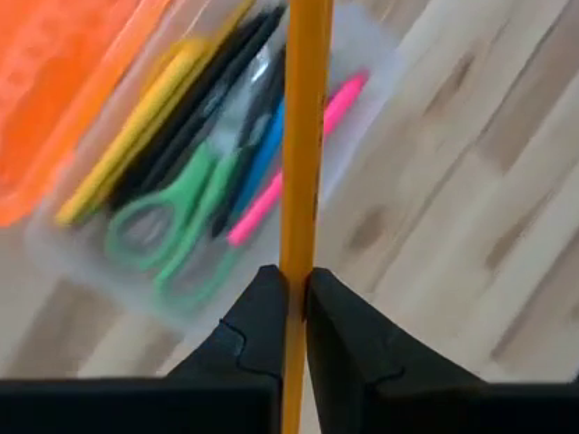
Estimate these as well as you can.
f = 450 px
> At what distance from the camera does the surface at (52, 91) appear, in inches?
9.8 inches or so.
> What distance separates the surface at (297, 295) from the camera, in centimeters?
Estimated at 10.1 centimeters.
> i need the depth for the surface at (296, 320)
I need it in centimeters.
About 10.2 centimeters.
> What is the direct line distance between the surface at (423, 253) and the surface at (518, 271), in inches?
Around 3.7 inches, point to point.
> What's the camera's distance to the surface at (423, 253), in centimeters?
Close to 34.9 centimeters.
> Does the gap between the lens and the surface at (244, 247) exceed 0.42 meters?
nope
